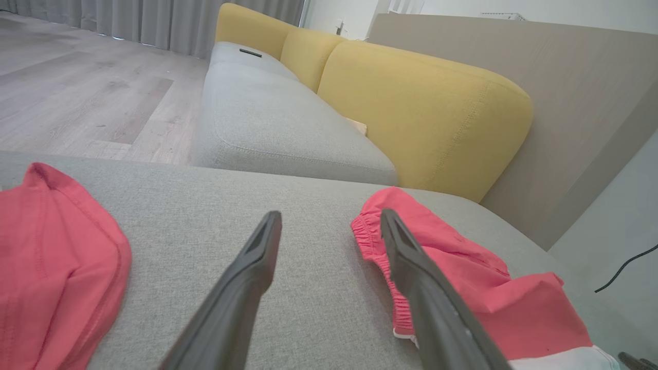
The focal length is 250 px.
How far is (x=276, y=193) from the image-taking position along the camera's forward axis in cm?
35.8

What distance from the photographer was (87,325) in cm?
14.1

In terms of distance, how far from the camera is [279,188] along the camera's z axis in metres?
0.374

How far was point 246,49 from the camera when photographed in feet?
6.420

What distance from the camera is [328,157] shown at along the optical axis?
0.661m

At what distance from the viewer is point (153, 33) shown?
2.784 metres

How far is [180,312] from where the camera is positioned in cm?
17.7

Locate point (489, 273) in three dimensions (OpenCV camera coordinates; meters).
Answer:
(0.170, 0.082, 0.262)

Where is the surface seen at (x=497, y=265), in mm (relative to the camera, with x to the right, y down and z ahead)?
(201, 83, 294)

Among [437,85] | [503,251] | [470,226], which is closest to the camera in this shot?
[503,251]

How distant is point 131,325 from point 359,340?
6.51 inches

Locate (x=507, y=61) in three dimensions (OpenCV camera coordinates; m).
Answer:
(0.640, -0.486, 0.873)

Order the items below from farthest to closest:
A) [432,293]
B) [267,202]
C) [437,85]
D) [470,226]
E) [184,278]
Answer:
[437,85] → [470,226] → [267,202] → [184,278] → [432,293]

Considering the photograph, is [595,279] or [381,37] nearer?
[595,279]

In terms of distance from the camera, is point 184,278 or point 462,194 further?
point 462,194

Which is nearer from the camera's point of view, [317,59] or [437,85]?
[437,85]

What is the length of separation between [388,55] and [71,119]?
1.383 metres

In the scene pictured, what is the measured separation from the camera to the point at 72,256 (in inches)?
6.98

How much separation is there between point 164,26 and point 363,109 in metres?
3.095

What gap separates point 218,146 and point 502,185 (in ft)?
2.945

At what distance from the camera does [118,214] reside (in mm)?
234

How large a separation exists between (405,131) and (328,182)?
1.669 ft

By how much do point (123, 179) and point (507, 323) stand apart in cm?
45.0
